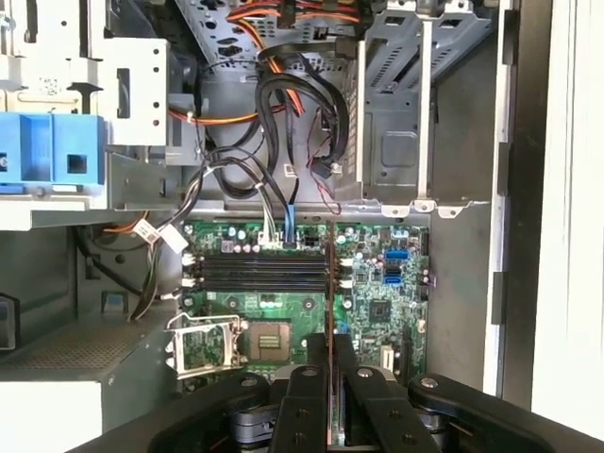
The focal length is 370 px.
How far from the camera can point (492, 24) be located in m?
0.23

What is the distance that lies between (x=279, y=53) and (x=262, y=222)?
16.7cm

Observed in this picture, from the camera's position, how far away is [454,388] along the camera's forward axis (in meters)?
0.11

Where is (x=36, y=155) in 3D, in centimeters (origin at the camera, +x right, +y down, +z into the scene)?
(-15.2, -4.3, 21.0)

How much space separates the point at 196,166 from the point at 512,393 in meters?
0.32

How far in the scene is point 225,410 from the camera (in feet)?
0.32

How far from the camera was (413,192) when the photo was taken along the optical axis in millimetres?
372

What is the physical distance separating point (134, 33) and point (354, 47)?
0.475 feet

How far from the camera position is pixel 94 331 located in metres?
0.32

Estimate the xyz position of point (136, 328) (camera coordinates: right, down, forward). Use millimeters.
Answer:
(-146, 86, 325)

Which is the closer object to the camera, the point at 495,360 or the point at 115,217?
the point at 495,360

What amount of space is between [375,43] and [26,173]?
0.23 meters

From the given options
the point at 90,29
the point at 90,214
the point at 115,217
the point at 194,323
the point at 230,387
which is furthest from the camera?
the point at 194,323

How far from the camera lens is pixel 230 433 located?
0.10 m

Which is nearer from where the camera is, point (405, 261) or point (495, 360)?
point (495, 360)

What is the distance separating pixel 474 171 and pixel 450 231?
65 mm

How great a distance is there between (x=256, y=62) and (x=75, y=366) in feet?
0.93

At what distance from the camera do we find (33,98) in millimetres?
211

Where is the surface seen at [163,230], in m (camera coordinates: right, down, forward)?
(-0.123, 0.000, 0.329)

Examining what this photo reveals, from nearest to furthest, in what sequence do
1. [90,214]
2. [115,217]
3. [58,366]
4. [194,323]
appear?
1. [58,366]
2. [90,214]
3. [115,217]
4. [194,323]

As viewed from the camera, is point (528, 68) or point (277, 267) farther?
point (277, 267)

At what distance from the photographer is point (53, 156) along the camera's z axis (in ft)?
0.66

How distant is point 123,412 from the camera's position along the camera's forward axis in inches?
10.15
